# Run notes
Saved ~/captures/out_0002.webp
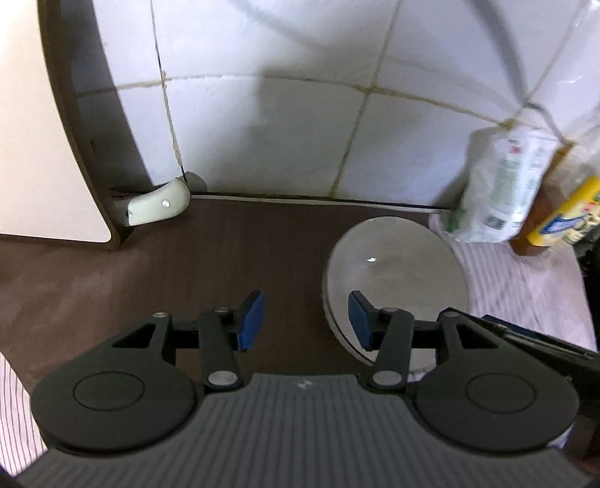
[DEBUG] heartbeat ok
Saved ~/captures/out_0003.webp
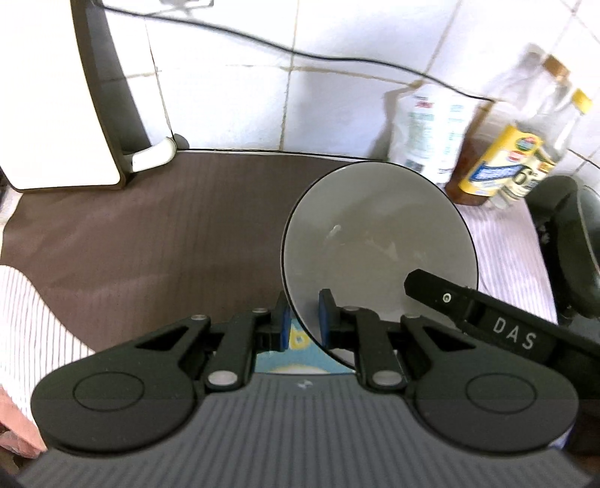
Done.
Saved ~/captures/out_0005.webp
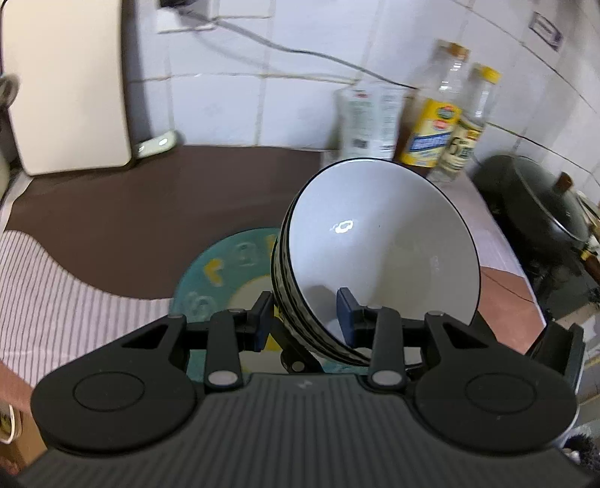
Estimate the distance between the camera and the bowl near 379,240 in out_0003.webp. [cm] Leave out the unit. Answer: 20
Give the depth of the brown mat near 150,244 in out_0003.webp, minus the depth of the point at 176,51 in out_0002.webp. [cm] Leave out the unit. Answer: 16
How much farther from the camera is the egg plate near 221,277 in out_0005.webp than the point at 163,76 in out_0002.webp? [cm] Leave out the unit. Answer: 11
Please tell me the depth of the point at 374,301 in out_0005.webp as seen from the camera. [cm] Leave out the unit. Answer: 20
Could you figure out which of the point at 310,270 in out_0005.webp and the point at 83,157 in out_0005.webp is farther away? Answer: point at 83,157 in out_0005.webp
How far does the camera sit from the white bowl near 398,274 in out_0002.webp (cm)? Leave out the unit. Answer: 20
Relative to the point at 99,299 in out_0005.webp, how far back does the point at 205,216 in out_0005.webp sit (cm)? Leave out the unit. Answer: 10
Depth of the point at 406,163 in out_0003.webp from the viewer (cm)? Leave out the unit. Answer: 32
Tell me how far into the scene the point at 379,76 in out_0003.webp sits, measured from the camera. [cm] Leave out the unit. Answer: 25
